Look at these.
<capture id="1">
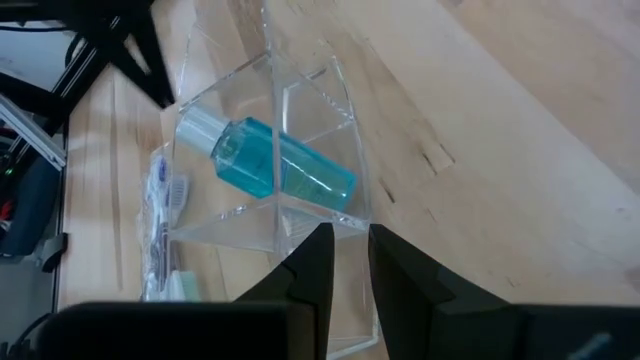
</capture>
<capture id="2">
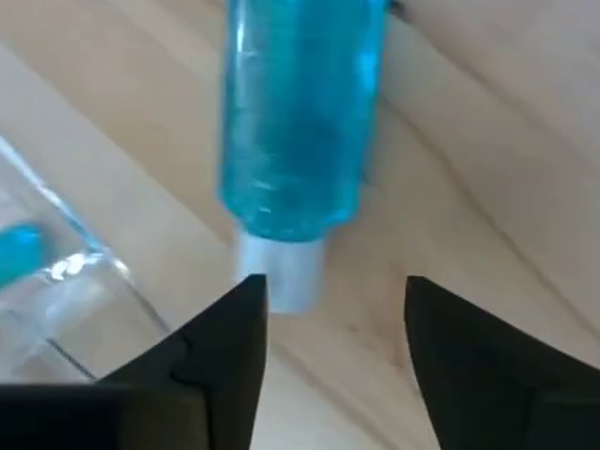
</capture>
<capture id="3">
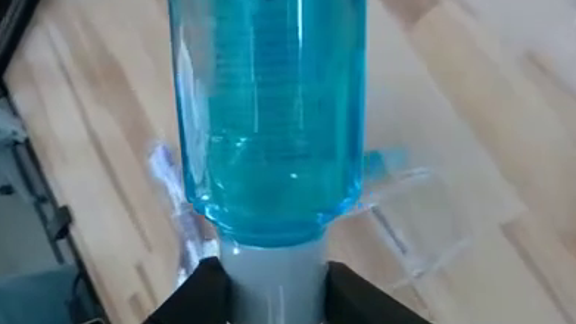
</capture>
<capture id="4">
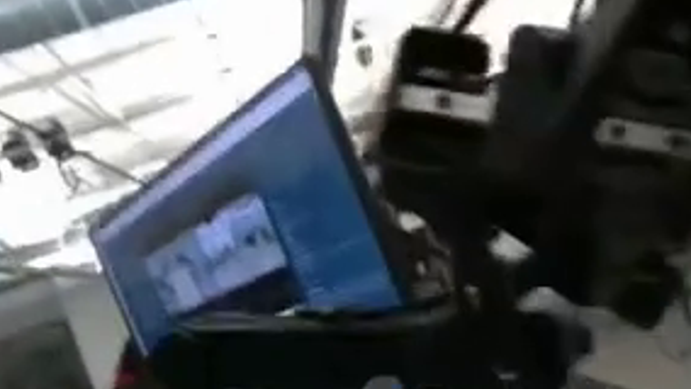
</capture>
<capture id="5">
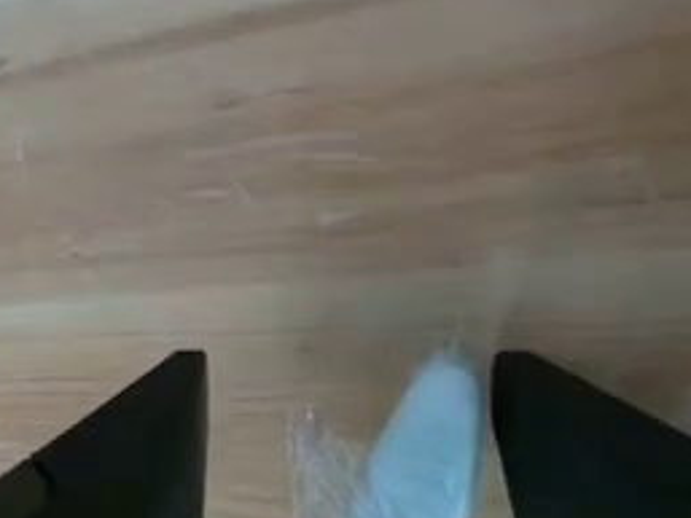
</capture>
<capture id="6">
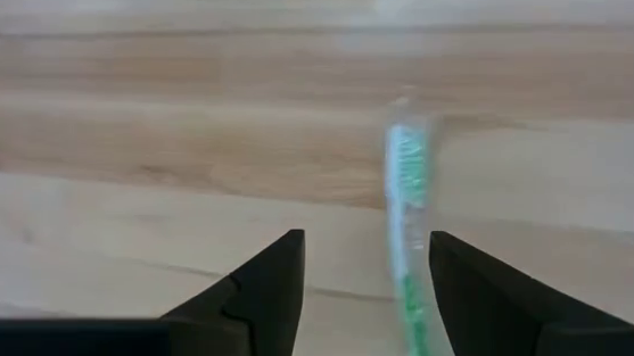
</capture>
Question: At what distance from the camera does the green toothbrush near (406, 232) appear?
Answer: About 168mm.

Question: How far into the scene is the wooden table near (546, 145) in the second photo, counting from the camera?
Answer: About 105mm.

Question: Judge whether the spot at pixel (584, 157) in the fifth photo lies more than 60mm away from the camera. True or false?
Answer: True.

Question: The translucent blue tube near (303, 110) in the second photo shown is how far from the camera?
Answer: About 98mm.

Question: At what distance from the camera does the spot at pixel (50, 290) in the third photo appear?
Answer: About 636mm.

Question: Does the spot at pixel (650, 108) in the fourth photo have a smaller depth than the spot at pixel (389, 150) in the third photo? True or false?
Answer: True.

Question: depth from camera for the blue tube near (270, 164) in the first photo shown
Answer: About 160mm.

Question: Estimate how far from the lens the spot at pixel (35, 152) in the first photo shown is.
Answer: About 577mm.

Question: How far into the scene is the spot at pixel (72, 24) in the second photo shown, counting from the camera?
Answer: About 134mm.

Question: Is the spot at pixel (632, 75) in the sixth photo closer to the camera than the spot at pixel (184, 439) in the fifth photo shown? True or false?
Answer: False.

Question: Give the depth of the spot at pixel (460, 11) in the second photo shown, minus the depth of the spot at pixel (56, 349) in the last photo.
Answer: 65mm.

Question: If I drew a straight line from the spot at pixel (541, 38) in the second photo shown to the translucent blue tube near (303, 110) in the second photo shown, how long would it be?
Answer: About 54mm.

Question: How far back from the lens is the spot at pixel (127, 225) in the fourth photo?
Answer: About 1277mm.

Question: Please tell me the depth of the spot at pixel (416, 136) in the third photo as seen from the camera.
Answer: About 363mm.

